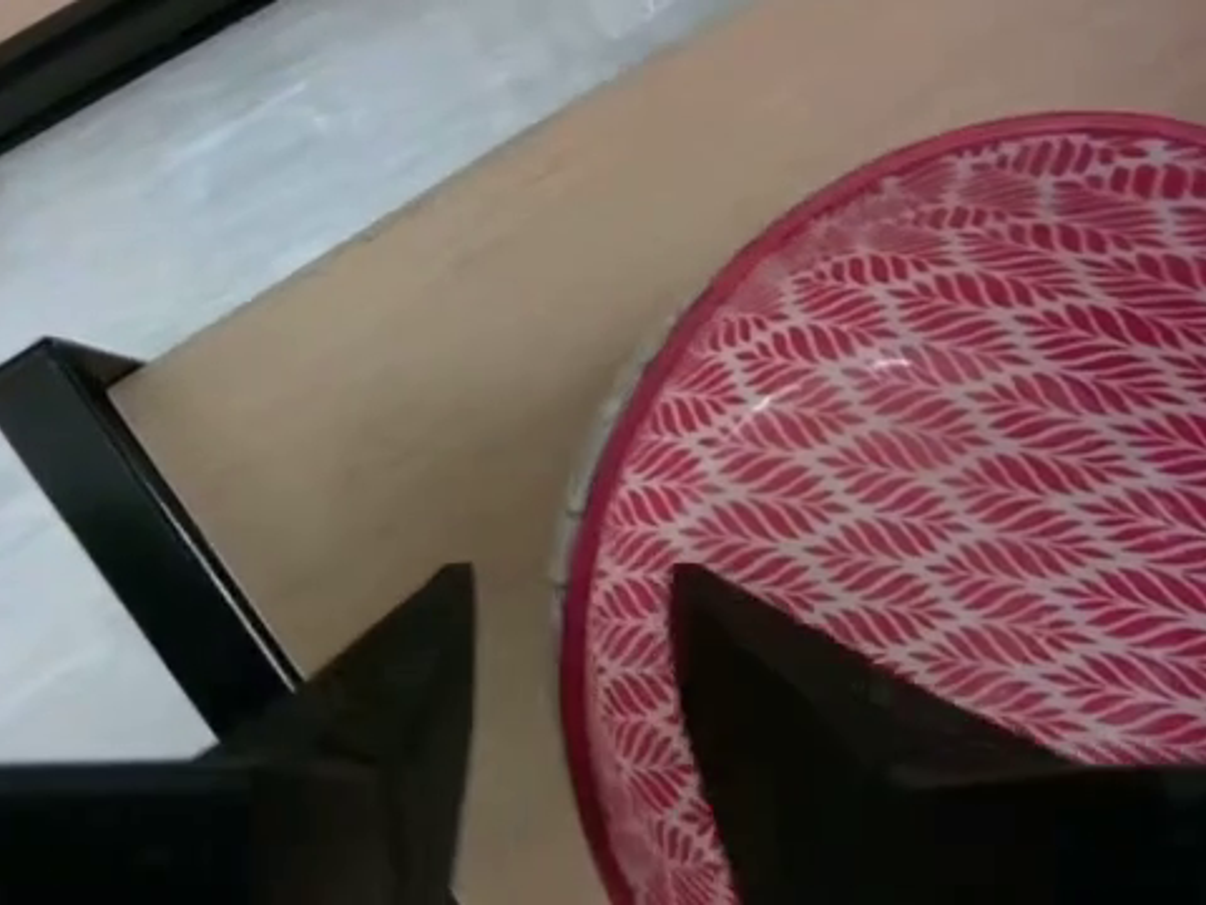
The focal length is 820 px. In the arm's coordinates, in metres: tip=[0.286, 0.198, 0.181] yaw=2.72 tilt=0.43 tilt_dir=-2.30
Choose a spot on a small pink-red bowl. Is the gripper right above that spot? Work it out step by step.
Small pink-red bowl: pixel (945, 506)
Where the gripper would land: (535, 582)
Gap right in the image ~ 0.061 m
Gap up in the image ~ 0.013 m
Image right, in the arm's axes = (cos(yaw), sin(yaw)) = (cos(2.72), sin(2.72)) = (-0.912, 0.409)
Image up, in the arm's axes = (-sin(yaw), cos(yaw)) = (-0.409, -0.912)
Move = gap right * image right + gap up * image up = 0.061 * (-0.912, 0.409) + 0.013 * (-0.409, -0.912) = (-0.061, 0.013) m
New position = tip + move = (0.286, 0.198) + (-0.061, 0.013) = (0.225, 0.211) m
Distance to move = sqrt((-0.061)**2 + 0.013**2) = 0.062 m
Lined up (within 0.02 m)? 0.062 >= 0.02, so no
